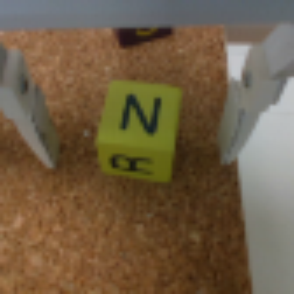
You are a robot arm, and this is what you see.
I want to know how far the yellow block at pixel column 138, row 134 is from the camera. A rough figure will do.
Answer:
Approx. 16 centimetres
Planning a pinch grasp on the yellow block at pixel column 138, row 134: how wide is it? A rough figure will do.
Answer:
Approx. 3 centimetres
